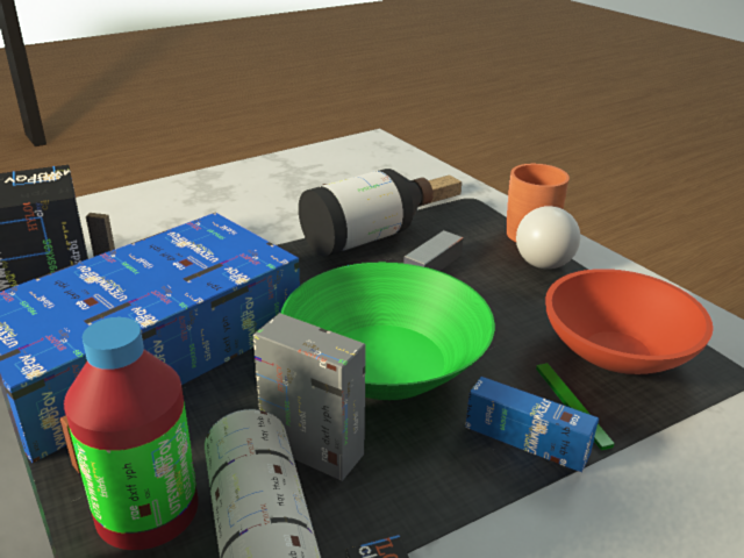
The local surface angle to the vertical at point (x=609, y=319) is 52 degrees.
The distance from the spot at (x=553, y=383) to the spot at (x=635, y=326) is 112mm.
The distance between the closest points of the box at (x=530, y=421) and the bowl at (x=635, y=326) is 65mm.
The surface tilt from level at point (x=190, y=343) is 90 degrees.
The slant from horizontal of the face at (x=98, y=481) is 90 degrees.
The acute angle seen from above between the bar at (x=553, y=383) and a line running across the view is 72 degrees.
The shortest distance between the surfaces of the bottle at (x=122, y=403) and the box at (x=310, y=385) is 55mm.
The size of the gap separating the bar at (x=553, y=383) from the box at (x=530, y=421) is 9mm.
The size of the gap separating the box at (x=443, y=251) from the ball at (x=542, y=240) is 52mm.
